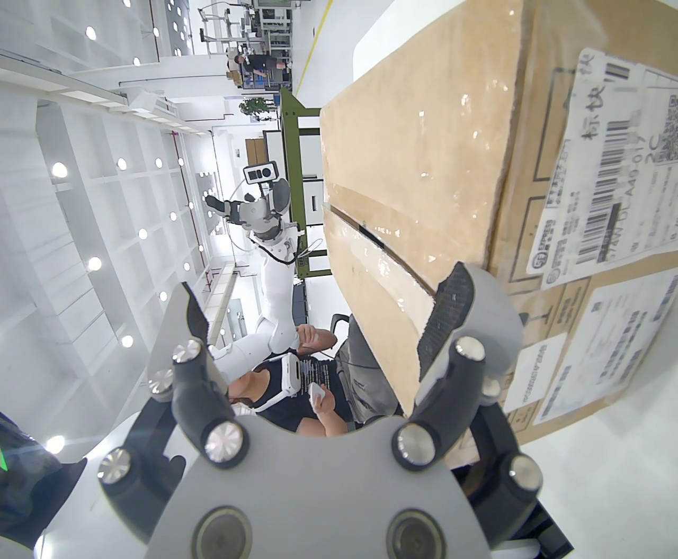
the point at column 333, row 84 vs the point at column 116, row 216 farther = The point at column 116, row 216.
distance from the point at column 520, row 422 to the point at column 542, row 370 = 4.3 centimetres.
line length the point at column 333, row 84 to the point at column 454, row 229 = 342.0 centimetres.
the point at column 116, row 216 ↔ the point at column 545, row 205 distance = 608.7 centimetres.
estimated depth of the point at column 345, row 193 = 26.7 centimetres.
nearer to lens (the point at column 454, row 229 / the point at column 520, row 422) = The point at column 454, row 229.
